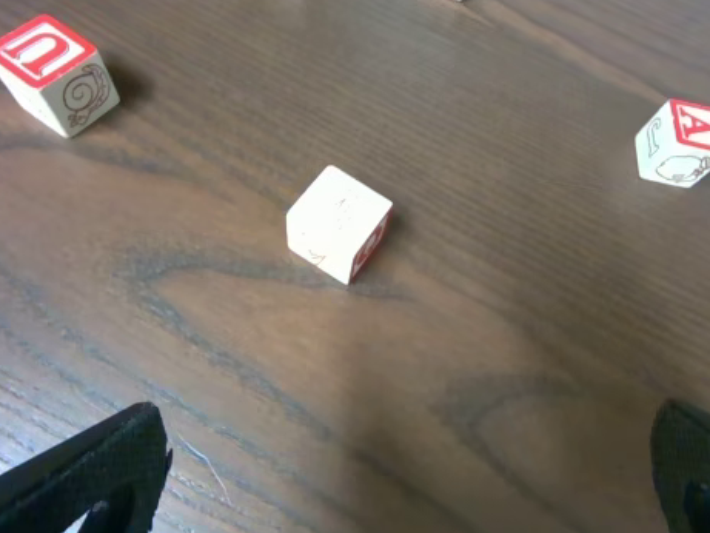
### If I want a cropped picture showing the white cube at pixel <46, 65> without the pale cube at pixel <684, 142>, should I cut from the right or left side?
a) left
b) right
b

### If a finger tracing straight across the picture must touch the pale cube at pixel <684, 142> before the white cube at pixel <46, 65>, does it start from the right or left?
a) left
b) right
b

